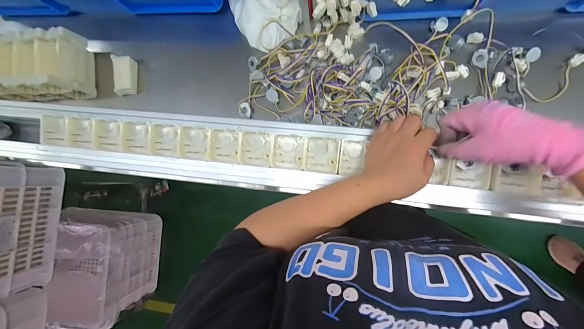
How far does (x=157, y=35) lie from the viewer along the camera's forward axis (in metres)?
0.610

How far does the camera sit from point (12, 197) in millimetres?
692

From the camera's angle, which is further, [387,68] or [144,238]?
[144,238]

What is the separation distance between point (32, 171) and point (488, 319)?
39.80 inches

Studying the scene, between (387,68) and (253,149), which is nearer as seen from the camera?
(253,149)

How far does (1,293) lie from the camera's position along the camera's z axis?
0.686 m

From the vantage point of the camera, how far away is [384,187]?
335 mm

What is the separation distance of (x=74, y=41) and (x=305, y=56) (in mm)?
492

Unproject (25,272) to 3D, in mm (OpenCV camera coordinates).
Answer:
(-753, 304, 746)

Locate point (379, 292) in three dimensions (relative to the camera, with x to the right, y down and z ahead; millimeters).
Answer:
(72, 104, 215)

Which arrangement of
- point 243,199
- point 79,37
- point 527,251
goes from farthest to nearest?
point 243,199, point 527,251, point 79,37

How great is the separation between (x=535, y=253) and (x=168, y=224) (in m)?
1.723

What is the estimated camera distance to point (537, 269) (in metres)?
1.172

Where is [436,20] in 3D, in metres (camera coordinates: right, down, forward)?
(0.278, -0.277, 0.507)

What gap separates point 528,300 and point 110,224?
4.484 ft

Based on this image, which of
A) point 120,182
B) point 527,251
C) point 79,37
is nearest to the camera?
point 79,37

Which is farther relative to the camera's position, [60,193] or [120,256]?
[120,256]

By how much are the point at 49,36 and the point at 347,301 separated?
0.737 m

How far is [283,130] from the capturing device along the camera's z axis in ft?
1.320

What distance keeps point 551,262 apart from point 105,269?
182.9 centimetres

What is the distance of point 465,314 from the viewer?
20.4 cm

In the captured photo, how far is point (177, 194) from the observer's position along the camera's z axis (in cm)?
141.2

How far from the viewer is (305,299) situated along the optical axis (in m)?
0.209
